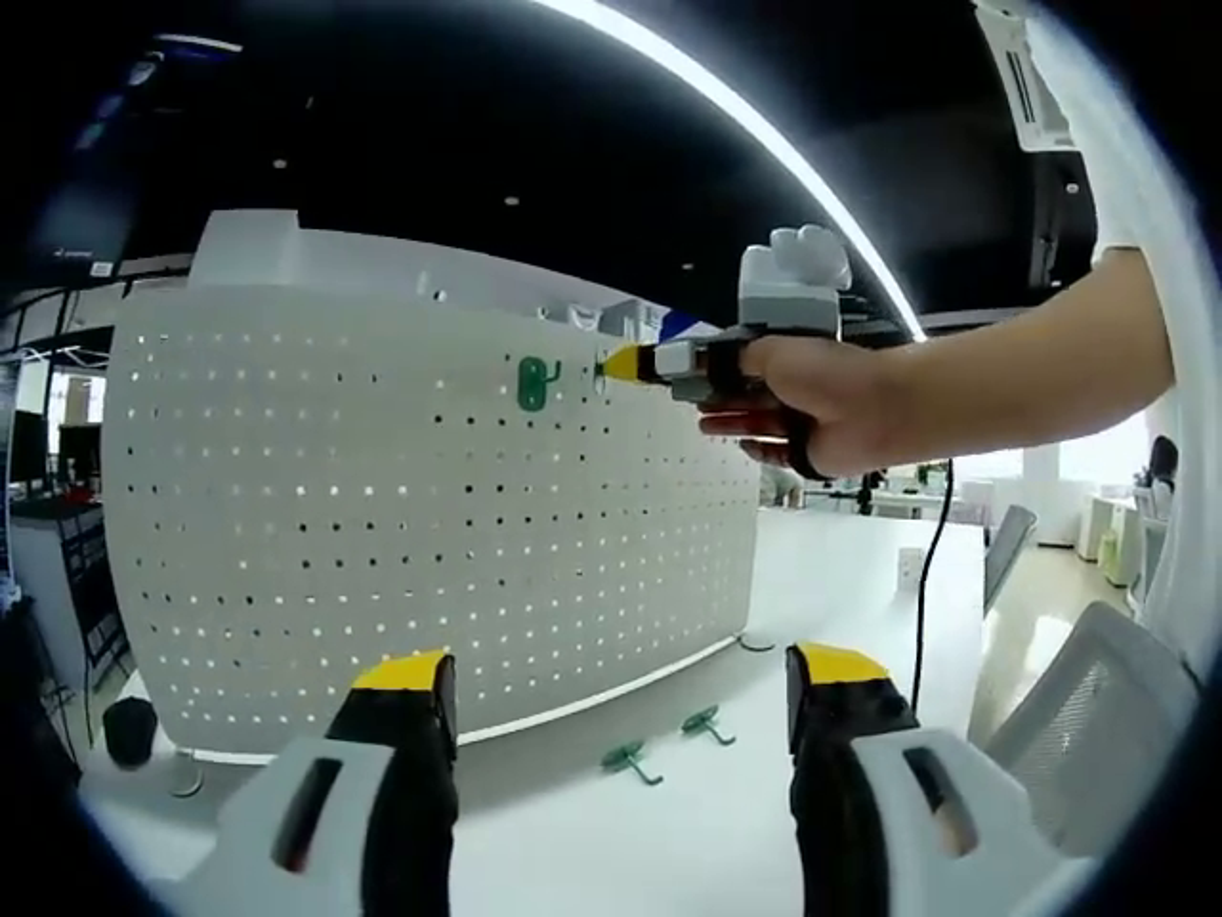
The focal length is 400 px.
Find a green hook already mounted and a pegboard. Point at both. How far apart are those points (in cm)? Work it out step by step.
Green hook already mounted: at (531, 371), depth ≈ 31.7 cm
Pegboard: at (337, 495), depth ≈ 22.8 cm
Gap across the image ≈ 15.6 cm
Depth gap = 31.7 - 22.8 = 8.9 cm
Distance = √(gap across the image² + depth gap²) = √(15.6² + 8.9²) = 18.0 cm
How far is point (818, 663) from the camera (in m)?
0.091
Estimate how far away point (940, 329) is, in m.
3.659
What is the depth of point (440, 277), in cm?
243.4
